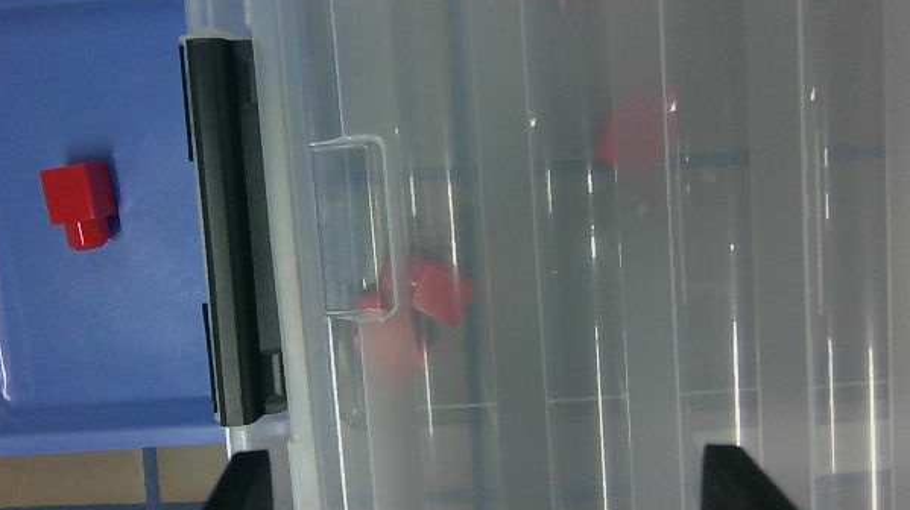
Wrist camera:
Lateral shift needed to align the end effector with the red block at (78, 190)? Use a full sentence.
Relative to the jaws, the side-to-side position of the red block at (78, 190) is 24.1 cm left.

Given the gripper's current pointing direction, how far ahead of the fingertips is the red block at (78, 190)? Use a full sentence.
Depth-wise, along the approach, the red block at (78, 190) lies in front of the fingers by 30.4 cm.

